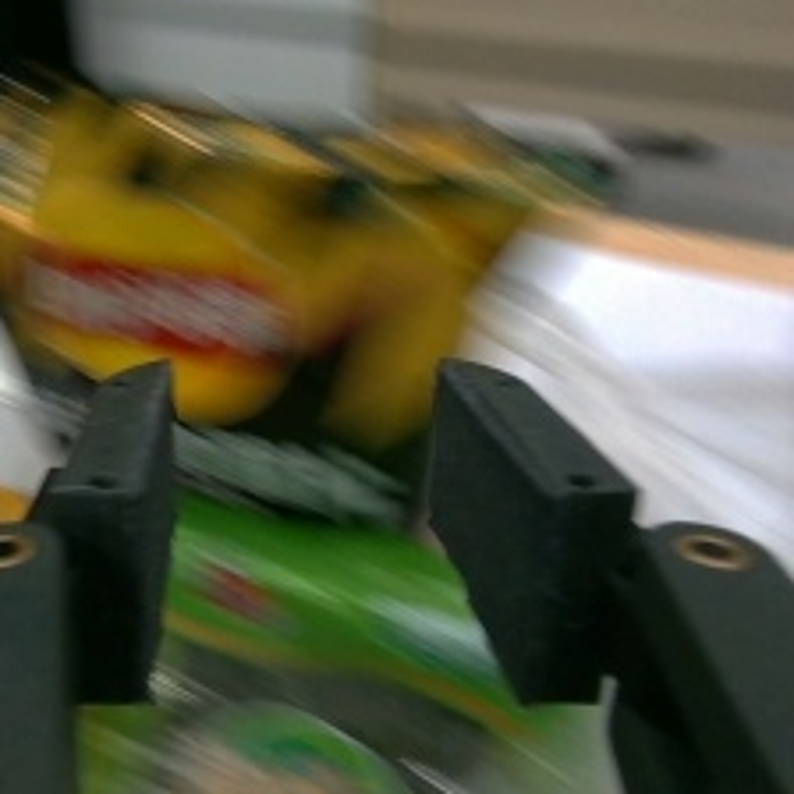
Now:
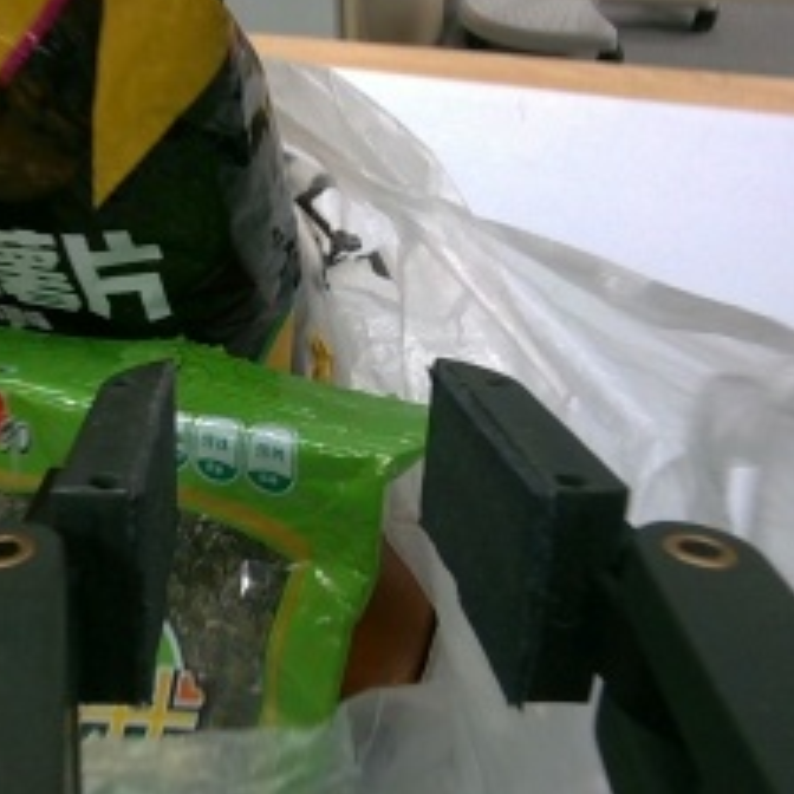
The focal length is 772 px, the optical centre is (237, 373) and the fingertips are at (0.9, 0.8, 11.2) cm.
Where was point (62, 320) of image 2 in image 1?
[288, 516]
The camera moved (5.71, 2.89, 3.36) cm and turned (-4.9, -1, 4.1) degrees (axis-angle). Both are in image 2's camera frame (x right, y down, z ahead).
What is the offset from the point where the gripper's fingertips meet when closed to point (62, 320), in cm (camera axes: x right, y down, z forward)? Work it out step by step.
Same point in image 1: (288, 516)
Lens distortion: small
Without the rotation = (288, 516) rotated by (4.9, 1, -4.1) degrees = (309, 444)
Shift in x = 309 - 62 = 247 px
Pixels from centre = 309 - 237 = 72 px
Depth = (focal length · move right - pixels from centre · move ahead) / shift = (772 · 5.71 - 72 · 3.36) / 247 = (4408.12 - 241.92) / 247 = 4166.2 / 247 = 16.9 cm
Right of the camera = (x - centre x) · depth / focal length = (62 - 237) · 16.9 / 772 = -3.8 cm
Down from the camera = (y - centre y) · depth / focal length = (320 - 373) · 16.9 / 772 = -1.2 cm
From the fingertips = (right, down, depth) - fingertips = (-3.8, -1.2, 16.9) - (0.9, 0.8, 11.2) = (-4.7, -2.0, 5.7) cm
Between the fingers? no
